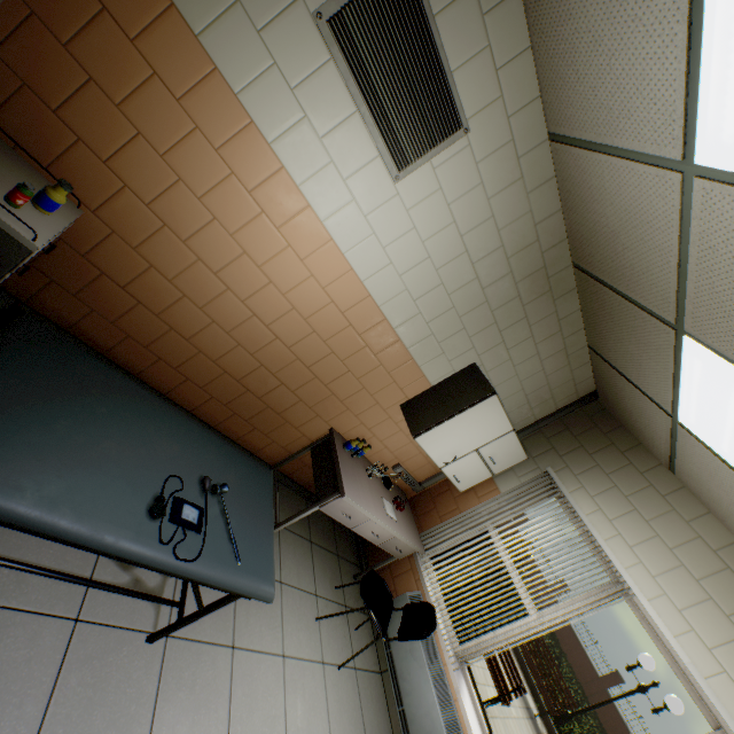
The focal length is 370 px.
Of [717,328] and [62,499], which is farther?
[717,328]

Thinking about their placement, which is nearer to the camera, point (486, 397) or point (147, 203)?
point (147, 203)

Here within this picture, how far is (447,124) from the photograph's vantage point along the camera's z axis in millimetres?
2104

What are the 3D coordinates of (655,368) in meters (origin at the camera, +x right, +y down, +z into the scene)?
(2.05, 0.01, 2.61)

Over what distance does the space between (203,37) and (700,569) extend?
4778mm

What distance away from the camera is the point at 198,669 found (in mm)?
2068

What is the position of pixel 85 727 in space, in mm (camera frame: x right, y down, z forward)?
(-1177, 1508, 1534)

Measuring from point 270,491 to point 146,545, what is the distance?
3.00 feet

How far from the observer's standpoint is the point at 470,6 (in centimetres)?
182

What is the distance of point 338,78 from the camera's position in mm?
1879

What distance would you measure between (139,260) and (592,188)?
2.71m

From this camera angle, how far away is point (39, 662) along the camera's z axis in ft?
4.98

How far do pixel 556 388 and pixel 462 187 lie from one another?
2.45 metres

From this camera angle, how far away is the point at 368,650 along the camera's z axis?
3.58m

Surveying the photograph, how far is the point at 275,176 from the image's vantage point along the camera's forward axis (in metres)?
2.09

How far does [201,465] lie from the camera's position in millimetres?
1884

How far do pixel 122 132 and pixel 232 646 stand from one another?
9.84 ft

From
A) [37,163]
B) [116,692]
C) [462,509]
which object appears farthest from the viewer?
[462,509]

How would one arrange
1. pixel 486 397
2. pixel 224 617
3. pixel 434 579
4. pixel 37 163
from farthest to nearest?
1. pixel 434 579
2. pixel 486 397
3. pixel 224 617
4. pixel 37 163

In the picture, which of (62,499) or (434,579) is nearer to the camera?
(62,499)

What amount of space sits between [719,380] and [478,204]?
1.73m

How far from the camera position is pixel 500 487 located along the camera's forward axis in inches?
161

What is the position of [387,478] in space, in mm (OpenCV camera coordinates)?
(214, 1191, 3908)
